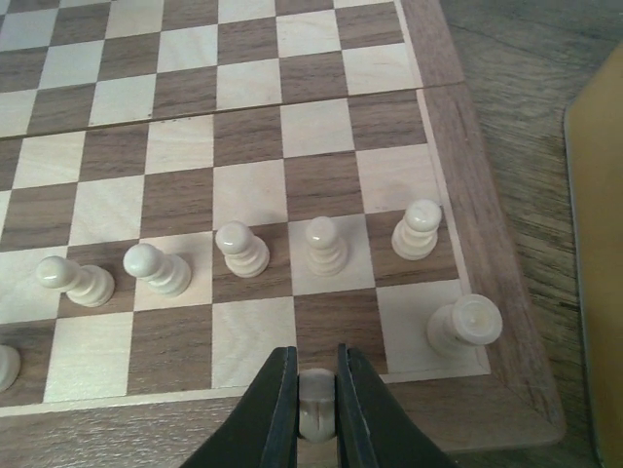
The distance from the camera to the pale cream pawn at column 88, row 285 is 136 mm.
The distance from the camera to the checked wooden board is 175 mm.
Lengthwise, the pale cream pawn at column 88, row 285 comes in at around 28 mm.
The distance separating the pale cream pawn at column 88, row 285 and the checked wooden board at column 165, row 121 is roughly 82 mm.
